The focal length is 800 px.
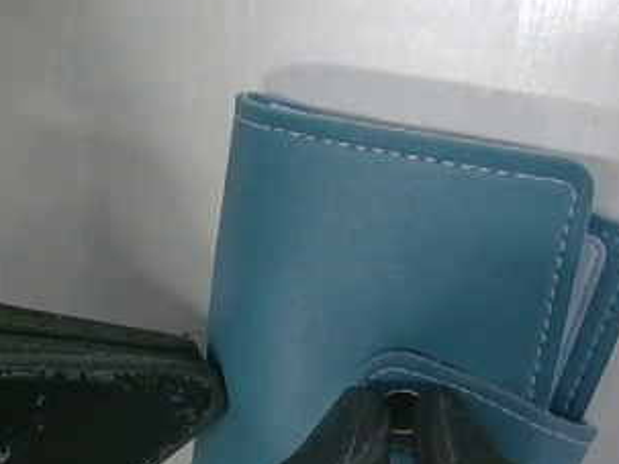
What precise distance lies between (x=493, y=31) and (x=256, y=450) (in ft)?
0.31

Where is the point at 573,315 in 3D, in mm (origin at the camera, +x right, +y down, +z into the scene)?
(46, 15, 136)

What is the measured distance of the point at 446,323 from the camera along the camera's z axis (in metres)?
0.14

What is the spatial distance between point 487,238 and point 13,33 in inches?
4.20

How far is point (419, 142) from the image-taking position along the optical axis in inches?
5.42

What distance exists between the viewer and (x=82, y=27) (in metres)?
0.17

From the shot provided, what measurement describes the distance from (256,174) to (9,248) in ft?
0.24

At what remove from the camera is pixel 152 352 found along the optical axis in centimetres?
15.7

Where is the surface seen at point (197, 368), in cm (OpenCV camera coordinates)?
(-2.2, 2.7, 15.9)

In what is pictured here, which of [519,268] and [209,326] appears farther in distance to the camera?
[209,326]

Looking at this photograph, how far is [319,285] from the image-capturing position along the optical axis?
14.9 cm

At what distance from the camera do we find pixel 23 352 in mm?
139

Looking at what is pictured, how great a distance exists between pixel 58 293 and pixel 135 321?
0.02m

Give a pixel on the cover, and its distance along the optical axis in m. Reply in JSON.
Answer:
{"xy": [381, 248], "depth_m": 0.142}

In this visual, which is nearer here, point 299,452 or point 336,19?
point 299,452

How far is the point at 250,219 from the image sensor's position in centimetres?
15.3

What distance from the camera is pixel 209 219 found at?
16.9cm

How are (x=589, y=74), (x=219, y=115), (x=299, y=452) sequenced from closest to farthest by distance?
1. (x=299, y=452)
2. (x=589, y=74)
3. (x=219, y=115)
